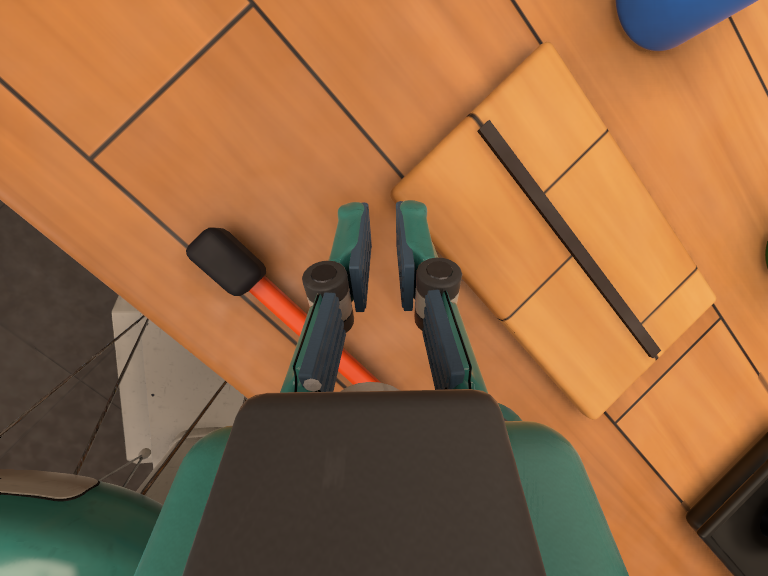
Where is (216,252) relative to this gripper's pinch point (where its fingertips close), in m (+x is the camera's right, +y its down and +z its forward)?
(-0.085, 0.001, 0.024)

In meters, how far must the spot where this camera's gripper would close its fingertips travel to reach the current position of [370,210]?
0.06

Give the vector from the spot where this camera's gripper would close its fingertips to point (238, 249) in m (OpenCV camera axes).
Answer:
(-0.076, -0.001, 0.029)

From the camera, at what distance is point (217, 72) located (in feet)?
0.55

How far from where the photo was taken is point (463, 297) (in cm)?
21.0

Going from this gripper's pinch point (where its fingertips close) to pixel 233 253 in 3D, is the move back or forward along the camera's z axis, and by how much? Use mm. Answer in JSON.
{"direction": "forward", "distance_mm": 26}

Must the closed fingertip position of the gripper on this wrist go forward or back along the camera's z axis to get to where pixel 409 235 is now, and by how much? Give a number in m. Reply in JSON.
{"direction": "back", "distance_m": 0.018}

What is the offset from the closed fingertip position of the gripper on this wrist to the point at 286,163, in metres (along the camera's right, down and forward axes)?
(-0.056, -0.053, 0.045)

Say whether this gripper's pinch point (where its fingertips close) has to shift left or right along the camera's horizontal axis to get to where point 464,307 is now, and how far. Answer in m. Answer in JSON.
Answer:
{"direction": "right", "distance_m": 0.055}

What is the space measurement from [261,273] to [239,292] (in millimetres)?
15

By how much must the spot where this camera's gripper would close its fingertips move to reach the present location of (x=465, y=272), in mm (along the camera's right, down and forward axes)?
(51, 10, 57)

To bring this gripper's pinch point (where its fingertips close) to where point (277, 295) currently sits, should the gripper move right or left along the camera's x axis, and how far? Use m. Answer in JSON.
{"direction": "left", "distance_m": 0.061}

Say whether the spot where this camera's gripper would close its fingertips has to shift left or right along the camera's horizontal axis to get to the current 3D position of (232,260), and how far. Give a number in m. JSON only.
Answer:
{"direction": "left", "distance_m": 0.078}

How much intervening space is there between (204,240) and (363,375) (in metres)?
0.12

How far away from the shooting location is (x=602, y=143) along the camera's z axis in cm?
19.3

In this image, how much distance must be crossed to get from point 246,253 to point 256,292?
0.075 ft

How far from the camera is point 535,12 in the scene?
19.0 cm

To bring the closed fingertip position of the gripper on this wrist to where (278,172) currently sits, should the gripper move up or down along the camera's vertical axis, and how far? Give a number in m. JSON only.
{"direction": "up", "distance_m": 0.048}

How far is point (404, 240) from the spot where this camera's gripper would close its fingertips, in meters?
0.02

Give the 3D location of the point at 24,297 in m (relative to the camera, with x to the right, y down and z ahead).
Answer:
(-1.124, 0.030, 0.973)
